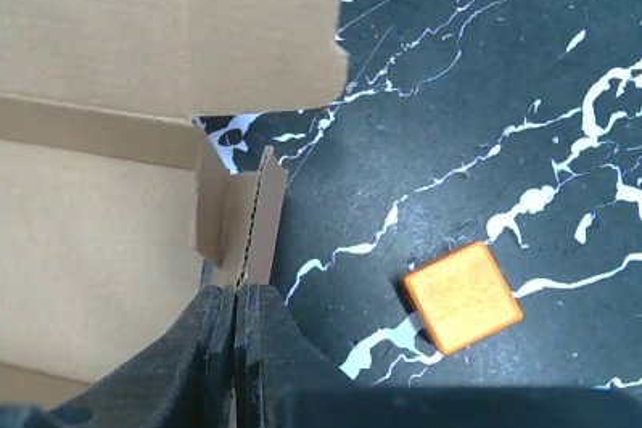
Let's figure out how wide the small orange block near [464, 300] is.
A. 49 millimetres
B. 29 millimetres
B. 29 millimetres
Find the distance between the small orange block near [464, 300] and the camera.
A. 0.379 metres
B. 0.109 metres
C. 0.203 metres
C. 0.203 metres
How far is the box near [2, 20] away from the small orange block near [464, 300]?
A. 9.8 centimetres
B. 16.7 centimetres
B. 16.7 centimetres
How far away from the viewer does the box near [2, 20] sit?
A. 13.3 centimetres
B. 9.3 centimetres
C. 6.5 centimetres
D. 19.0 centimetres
D. 19.0 centimetres
